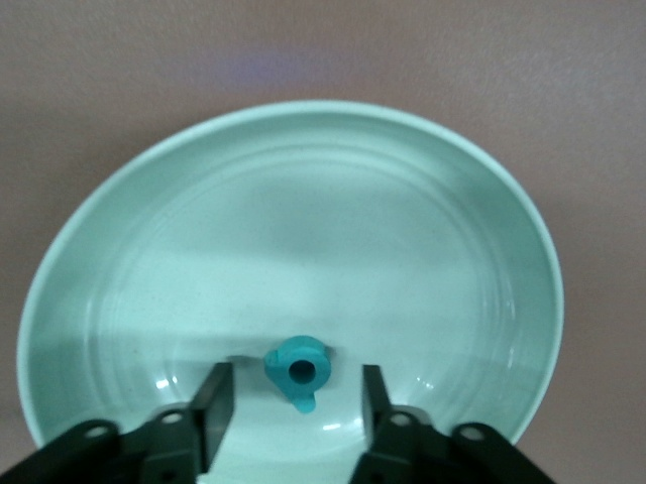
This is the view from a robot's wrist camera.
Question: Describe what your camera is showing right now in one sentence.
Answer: A small teal plastic piece with a round hole sits on a pale green plate on a brownish surface, with two black gripper fingers at the bottom of the view.

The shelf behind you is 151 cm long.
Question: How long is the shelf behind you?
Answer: 151 cm

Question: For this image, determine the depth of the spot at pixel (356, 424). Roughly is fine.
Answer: Roughly 183 millimetres.

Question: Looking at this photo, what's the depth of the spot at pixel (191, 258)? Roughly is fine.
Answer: The depth is 143 millimetres.

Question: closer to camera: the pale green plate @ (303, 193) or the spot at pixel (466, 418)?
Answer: The pale green plate @ (303, 193), by the look of it.

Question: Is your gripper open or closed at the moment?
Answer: It's open.

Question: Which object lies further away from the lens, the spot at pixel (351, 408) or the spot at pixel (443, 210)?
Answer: The spot at pixel (351, 408) is further away.

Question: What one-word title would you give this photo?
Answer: Plate

